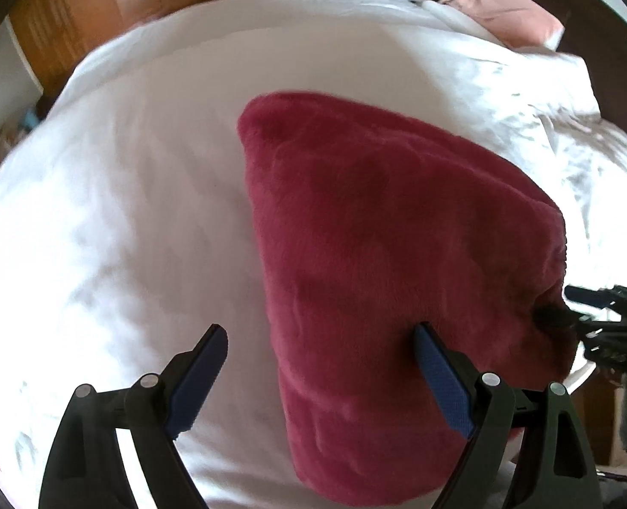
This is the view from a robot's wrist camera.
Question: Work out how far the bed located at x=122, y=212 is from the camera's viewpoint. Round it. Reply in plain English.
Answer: That's 23 cm.

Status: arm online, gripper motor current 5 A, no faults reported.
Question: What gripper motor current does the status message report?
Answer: 5 A

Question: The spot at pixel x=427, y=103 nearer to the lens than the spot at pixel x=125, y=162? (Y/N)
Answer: N

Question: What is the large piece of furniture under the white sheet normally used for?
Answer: Sleeping or resting

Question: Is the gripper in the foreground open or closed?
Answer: Open

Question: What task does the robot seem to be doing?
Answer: Folding or arranging a cloth

